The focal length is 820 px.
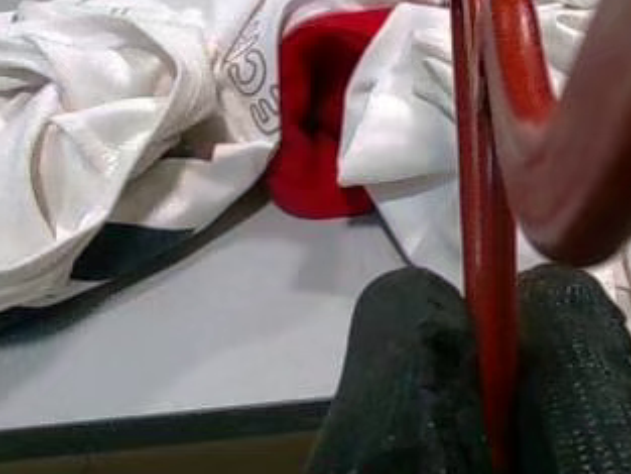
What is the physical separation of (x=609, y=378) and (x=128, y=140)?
265mm

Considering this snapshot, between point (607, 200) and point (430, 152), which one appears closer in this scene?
point (607, 200)

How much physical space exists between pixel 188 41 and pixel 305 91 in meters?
0.049

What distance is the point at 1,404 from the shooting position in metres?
0.275

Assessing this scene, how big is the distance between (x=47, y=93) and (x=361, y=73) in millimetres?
118

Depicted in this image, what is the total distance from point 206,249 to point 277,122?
2.26 inches

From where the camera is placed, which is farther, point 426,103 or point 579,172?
point 426,103

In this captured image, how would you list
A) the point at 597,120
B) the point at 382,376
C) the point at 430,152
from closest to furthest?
the point at 597,120
the point at 382,376
the point at 430,152

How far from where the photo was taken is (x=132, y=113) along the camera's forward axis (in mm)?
308

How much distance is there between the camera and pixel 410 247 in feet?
0.943

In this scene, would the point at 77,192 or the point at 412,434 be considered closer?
the point at 412,434

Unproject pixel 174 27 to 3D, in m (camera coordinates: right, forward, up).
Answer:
(-0.056, 0.335, 0.084)

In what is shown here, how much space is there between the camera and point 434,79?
0.941ft

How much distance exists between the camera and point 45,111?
0.314m

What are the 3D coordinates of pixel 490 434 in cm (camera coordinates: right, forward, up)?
(1.5, 6.7, -1.6)

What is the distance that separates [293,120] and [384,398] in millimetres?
273

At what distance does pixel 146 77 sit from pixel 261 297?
0.101m

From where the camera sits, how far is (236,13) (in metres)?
0.346

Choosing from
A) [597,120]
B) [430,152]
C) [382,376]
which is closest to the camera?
[597,120]

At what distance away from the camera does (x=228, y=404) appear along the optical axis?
0.265m

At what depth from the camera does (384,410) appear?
0.064m

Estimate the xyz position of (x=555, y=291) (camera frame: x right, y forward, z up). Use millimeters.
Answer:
(23, 78, -5)

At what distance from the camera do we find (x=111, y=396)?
27.3 centimetres
